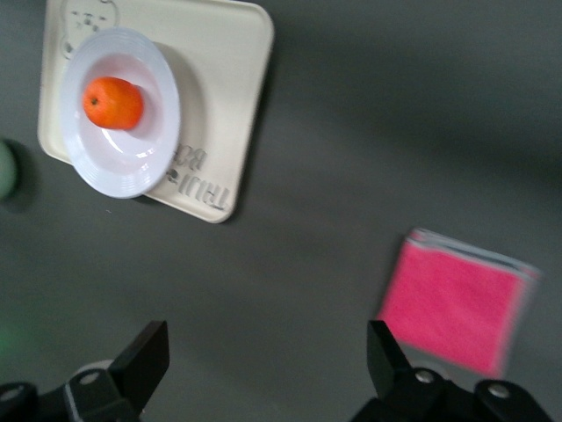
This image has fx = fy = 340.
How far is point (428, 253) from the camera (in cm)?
34.2
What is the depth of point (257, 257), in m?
0.44
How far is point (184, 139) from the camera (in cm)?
45.7
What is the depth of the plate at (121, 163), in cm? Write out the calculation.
Real size ≈ 22.3 cm
Opposite edges: (119, 27), (119, 197)
Apparent size = 197 − 27 = 170 px
Depth = focal length × real size ÷ apparent size = 340 × 22.3 ÷ 170 = 44.6 cm
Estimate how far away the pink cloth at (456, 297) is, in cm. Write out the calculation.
Real size ≈ 12.0 cm
Opposite edges: (435, 355), (475, 248)
Apparent size = √((475 − 435)² + (355 − 248)²) = 114 px
Depth = focal length × real size ÷ apparent size = 340 × 12.0 ÷ 114 = 35.8 cm
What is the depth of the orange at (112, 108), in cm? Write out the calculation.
Real size ≈ 6.5 cm
Opposite edges: (111, 128), (114, 78)
Apparent size = √((114 − 111)² + (128 − 78)²) = 50 px
Depth = focal length × real size ÷ apparent size = 340 × 6.5 ÷ 50 = 44.2 cm
